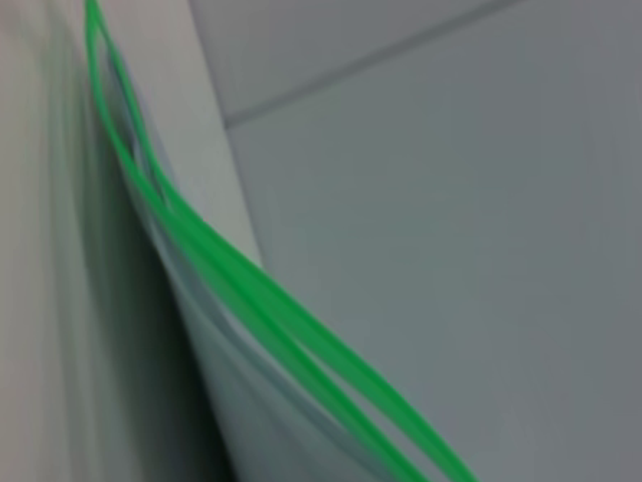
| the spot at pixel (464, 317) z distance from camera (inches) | 19.2 |
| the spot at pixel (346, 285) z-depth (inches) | 20.3 |
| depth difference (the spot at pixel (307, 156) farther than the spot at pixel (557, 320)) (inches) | 2.8 |
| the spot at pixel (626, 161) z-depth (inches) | 18.4 |
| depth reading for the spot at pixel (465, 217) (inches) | 19.5 |
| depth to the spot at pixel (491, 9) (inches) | 20.1 |
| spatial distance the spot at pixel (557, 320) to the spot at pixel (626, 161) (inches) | 3.6 |
